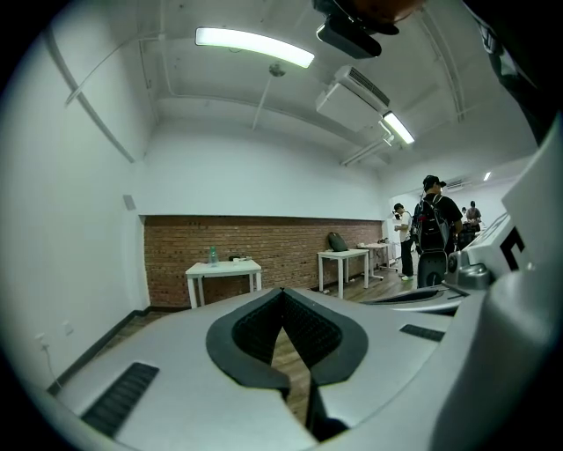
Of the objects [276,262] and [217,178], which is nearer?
[217,178]

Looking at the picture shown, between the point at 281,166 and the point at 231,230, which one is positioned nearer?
the point at 231,230

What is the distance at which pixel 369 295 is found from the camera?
189.1 centimetres

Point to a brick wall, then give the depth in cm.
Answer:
(176,255), 158.0 cm

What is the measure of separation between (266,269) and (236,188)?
1.342 m

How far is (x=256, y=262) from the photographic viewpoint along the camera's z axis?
79.62 inches

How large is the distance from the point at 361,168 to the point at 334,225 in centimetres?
204.3

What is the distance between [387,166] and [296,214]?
3.640 meters

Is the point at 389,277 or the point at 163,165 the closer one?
the point at 163,165

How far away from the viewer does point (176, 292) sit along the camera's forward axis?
150.8 centimetres

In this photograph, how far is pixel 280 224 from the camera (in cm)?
225.2

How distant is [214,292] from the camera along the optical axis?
171.7cm

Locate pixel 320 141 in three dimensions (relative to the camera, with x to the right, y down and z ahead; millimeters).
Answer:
(876, -1826, 2598)

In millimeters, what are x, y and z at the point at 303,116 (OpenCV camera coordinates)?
(427, -1989, 2055)

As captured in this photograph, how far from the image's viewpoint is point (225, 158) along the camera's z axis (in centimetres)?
186.3

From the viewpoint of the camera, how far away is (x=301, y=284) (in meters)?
2.284

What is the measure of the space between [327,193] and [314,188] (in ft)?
1.111

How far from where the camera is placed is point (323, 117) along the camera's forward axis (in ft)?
6.837
